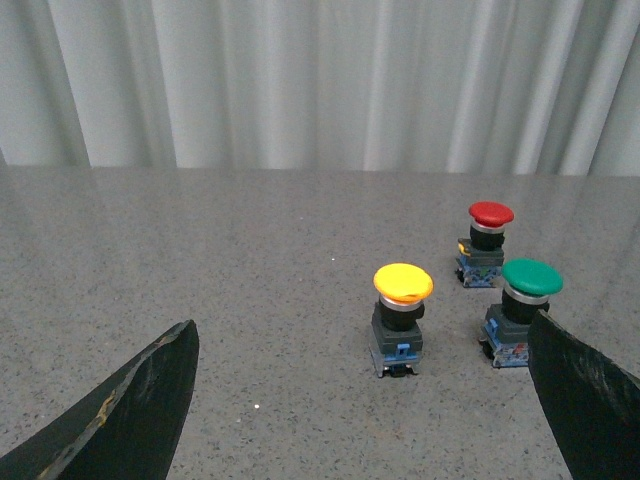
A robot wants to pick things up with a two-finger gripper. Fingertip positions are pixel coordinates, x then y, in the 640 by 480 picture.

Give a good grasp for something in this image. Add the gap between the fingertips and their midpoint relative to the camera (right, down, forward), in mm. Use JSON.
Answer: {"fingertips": [[477, 294], [568, 322]], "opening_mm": 60, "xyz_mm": [143, 44, 283]}

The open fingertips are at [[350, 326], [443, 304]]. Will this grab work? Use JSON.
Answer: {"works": true}

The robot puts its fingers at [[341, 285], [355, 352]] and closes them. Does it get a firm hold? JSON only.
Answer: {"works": false, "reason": "slips"}

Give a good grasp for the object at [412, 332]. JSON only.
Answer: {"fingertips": [[355, 308], [443, 323]]}

